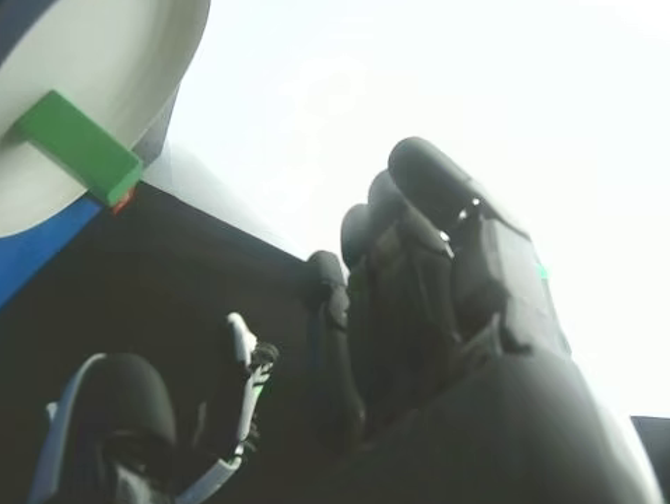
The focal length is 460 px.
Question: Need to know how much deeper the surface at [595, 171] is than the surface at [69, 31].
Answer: 12.5cm

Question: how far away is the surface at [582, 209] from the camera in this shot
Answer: 41.3cm

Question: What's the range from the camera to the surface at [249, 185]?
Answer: 54.5cm

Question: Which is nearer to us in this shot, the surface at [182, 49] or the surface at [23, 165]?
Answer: the surface at [23, 165]

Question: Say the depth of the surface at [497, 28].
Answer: 33.0cm

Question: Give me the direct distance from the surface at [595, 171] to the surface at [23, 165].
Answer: 42.1cm

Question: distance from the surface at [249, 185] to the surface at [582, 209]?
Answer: 35.3cm

